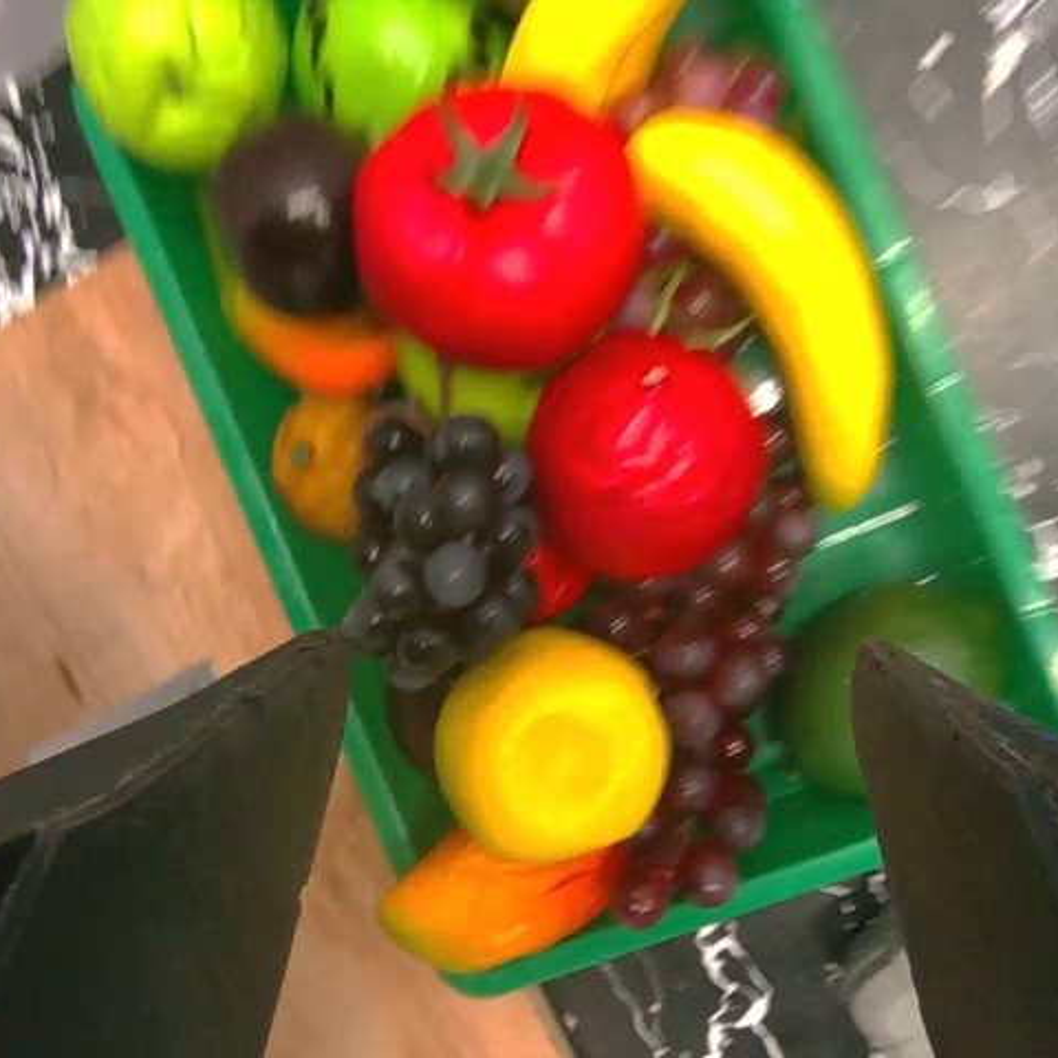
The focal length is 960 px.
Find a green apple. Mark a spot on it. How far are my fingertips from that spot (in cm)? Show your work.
Where the fingertips would meet: pixel (593, 651), depth ≈ 14.9 cm
Green apple: pixel (181, 60), depth ≈ 28.1 cm
Ahead = object depth - fingertip depth = 28.1 - 14.9 = 13.2 cm
Right of the fingertips ≈ -12.5 cm
Down from the fingertips ≈ -16.0 cm
Distance = √(ahead² + right² + down²) = √(13.2² + (-12.5)² + (-16.0)²) = 24.2 cm
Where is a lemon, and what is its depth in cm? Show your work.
Pixel: (552, 721)
Edges: (439, 775), (660, 712)
Size in pixels = √((660 - 439)² + (775 - 712)²) = 230 px
True size ≈ 7.0 cm
Distance from the camera = focal length × true size / size in pixels = 960 × 7.0 / 230 = 29.2 cm
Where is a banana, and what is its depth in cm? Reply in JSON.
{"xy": [732, 186], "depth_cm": 27.9}
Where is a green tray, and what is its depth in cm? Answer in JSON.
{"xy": [933, 527], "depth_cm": 35.5}
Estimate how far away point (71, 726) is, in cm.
41.0
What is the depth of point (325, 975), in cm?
40.3
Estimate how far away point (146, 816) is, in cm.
8.4
